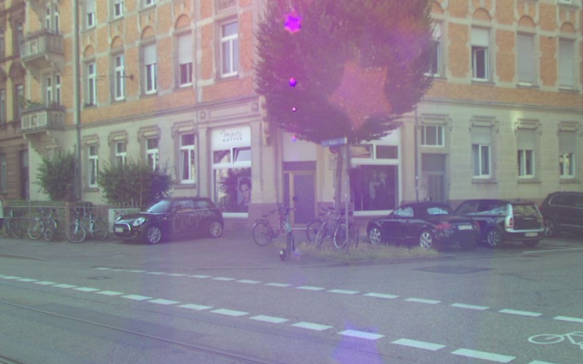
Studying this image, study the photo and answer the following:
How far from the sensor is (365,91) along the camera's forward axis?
16797mm

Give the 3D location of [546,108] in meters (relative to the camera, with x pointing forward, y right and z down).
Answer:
(27.61, 11.21, -3.14)

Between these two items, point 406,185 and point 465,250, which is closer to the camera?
point 465,250

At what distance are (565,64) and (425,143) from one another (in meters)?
7.93

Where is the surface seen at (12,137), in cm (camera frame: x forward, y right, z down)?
(3648, -1625, -251)

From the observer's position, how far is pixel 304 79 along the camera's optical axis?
15986 mm

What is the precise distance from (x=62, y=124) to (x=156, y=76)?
323 inches

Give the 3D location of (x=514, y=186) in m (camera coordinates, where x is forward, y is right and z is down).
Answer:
(26.73, 9.52, 0.18)

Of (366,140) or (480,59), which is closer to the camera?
(366,140)

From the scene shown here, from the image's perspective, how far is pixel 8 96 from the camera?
122ft

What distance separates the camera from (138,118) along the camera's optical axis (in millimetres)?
28144

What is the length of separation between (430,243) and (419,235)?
47cm

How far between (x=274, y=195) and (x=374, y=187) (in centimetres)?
401

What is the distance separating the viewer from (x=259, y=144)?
2310cm

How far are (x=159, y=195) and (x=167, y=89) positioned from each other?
5534mm

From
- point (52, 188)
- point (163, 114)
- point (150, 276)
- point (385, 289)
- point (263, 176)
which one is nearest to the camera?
point (385, 289)

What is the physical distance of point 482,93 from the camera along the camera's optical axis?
26130mm

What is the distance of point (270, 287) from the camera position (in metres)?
10.5

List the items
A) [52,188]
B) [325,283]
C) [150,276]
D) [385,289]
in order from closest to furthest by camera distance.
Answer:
[385,289], [325,283], [150,276], [52,188]

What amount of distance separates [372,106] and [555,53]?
1546cm

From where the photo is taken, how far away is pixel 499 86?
87.2 feet

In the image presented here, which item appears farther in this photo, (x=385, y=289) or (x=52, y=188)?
(x=52, y=188)

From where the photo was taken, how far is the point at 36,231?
2199 centimetres
